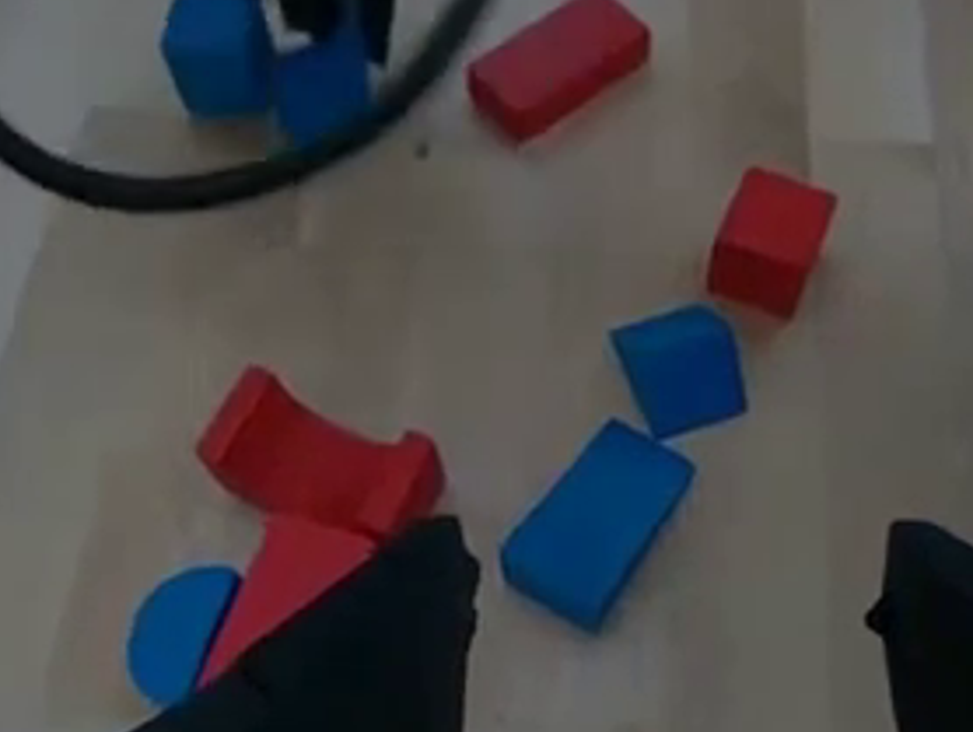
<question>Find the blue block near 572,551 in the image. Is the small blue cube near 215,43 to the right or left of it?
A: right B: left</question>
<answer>B: left</answer>
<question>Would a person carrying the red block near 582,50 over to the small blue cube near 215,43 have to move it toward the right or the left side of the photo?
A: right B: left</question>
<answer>B: left</answer>
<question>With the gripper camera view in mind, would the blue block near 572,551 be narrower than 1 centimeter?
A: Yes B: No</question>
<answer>B: No</answer>
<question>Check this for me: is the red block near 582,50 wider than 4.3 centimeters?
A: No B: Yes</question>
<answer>A: No</answer>
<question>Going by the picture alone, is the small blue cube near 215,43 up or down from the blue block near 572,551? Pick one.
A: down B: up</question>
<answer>B: up</answer>
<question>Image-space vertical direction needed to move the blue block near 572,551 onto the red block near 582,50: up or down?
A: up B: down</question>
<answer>A: up</answer>
